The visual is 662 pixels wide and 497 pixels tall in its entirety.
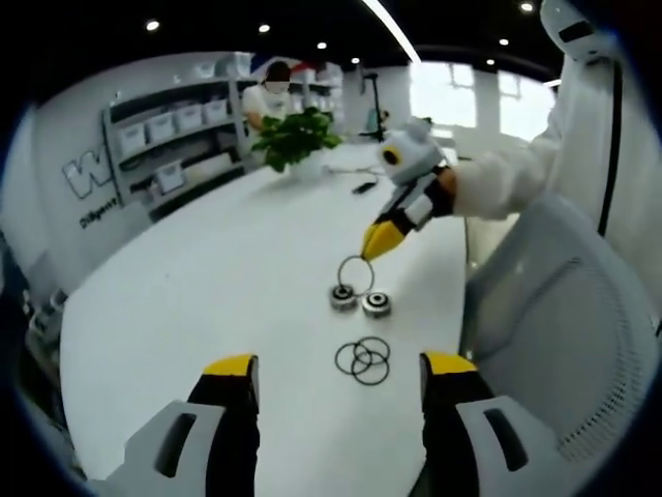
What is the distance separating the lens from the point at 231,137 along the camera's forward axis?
2.475 meters

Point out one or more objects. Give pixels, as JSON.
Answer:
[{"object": "held ring", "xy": [355, 274]}]

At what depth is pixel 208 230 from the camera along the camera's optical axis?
1.972 feet

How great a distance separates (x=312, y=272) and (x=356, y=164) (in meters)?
0.852

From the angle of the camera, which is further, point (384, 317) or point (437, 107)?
point (437, 107)

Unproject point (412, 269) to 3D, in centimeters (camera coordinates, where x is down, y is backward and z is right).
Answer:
(2.6, -35.9, 13.0)

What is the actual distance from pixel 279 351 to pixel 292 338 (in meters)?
0.026

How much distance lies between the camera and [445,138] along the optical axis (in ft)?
8.798

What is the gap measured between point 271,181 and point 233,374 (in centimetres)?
100.3

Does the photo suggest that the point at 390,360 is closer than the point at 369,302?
Yes

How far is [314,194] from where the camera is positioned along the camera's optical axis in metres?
0.728

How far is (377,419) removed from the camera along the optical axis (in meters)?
0.174

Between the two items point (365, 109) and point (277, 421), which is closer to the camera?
point (277, 421)

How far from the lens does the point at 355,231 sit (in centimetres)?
48.5

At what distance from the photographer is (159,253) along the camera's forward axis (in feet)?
1.723

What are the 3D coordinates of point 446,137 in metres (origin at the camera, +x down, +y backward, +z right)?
(-1.833, -2.774, 1.724)

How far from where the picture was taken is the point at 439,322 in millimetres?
265

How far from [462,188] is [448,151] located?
1449mm
